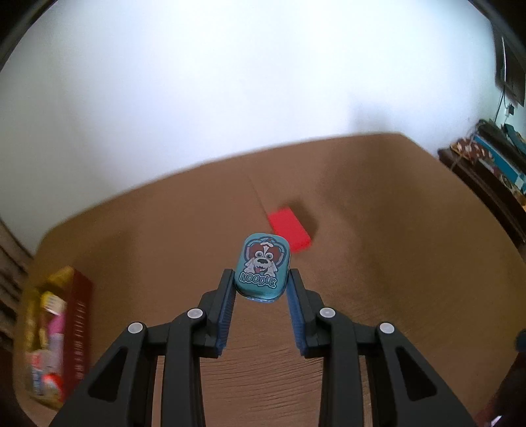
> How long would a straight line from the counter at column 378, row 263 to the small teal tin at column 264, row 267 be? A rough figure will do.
Approximately 145 mm.
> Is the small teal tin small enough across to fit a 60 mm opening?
Yes.
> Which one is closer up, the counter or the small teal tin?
The small teal tin.
